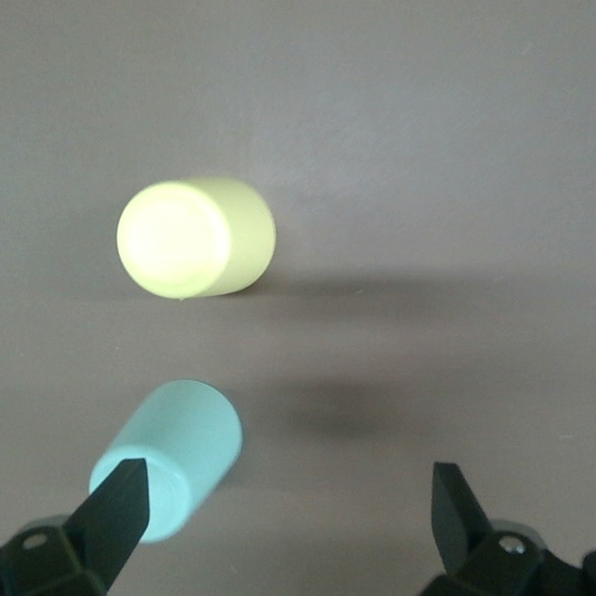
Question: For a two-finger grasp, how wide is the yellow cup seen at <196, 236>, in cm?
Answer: 5.7cm

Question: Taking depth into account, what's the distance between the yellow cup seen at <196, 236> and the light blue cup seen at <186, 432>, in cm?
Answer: 11.8cm

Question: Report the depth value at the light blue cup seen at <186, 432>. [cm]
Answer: 27.8cm

